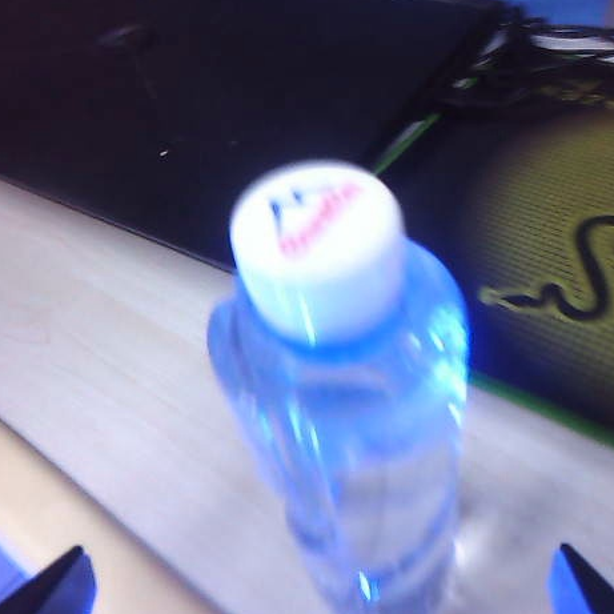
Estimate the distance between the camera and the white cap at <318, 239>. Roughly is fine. approximately 0.11 m
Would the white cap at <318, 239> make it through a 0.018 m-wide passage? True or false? false
